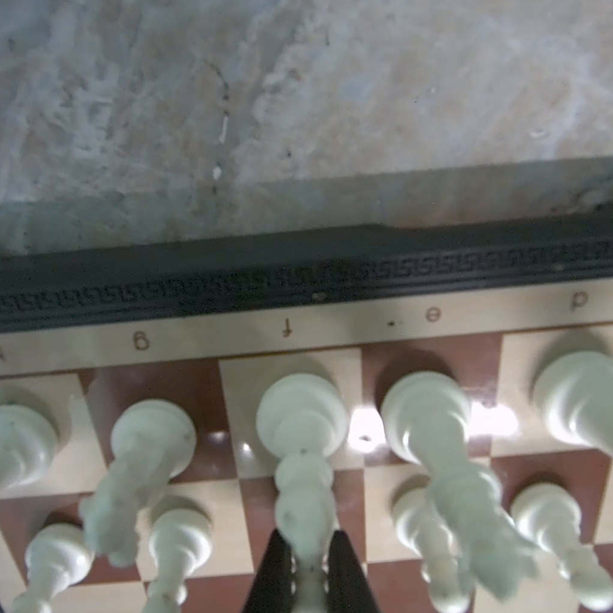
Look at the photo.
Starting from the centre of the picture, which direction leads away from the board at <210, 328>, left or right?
right
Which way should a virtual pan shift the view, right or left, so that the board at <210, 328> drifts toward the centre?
left
